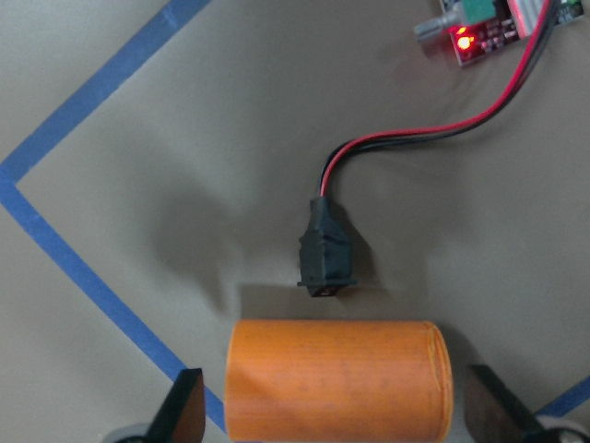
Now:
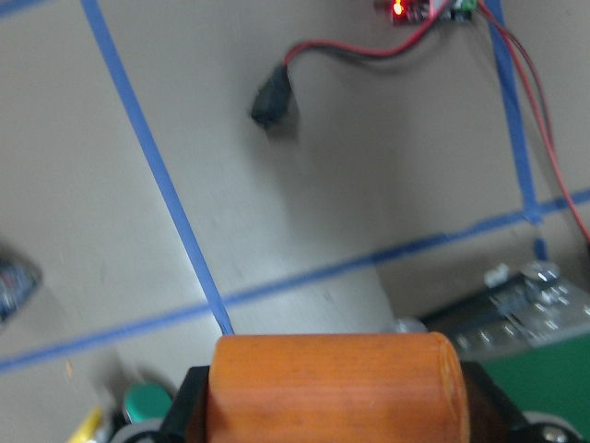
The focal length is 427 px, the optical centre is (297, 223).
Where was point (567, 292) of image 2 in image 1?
out of view
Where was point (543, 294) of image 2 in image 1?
out of view
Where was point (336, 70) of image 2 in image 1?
[401, 167]
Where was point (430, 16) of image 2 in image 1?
[522, 33]
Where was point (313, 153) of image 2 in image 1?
[411, 292]
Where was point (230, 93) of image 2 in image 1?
[260, 259]
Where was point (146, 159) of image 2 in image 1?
hidden
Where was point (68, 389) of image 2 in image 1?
out of view
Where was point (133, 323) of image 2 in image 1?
out of view
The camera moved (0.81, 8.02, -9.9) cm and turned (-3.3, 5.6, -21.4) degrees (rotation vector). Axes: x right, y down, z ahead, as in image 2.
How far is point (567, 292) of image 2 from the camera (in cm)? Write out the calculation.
Same point in image 1: out of view, so can't triangulate
Estimated depth ≈ 28.6 cm
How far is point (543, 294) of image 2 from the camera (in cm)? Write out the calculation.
Same point in image 1: out of view, so can't triangulate
Estimated depth ≈ 28.0 cm
